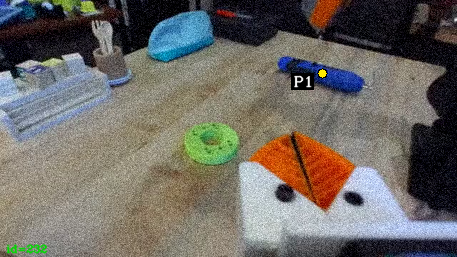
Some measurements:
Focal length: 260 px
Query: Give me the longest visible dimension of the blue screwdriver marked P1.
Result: 9.1 inches.
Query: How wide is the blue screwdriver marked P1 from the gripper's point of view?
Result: 1.8 inches.
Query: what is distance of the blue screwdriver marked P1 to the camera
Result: 23.7 inches.
